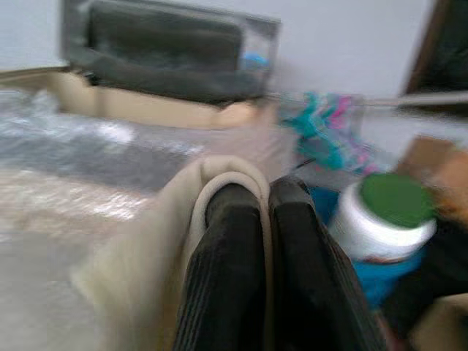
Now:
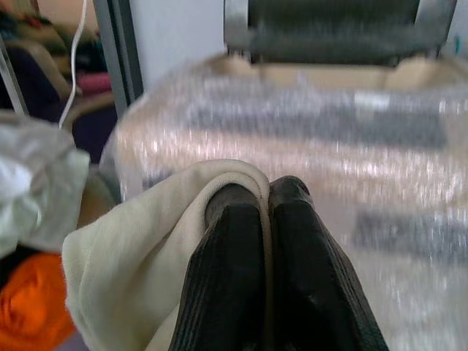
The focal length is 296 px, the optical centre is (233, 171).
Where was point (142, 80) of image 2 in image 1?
out of view
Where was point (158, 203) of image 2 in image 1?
moved
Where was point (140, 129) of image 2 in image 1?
out of view
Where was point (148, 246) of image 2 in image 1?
moved
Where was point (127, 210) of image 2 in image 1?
moved
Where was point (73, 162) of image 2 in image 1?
out of view
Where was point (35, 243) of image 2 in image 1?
out of view
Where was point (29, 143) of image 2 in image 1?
out of view
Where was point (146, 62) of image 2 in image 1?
out of view
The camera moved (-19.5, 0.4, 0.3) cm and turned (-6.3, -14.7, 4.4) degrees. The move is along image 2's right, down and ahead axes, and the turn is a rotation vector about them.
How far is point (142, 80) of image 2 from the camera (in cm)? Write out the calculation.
Same point in image 1: out of view, so can't triangulate
Estimated depth ≈ 92.3 cm
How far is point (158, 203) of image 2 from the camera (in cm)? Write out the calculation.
Same point in image 1: it moved, so can't triangulate
Estimated depth ≈ 10.1 cm
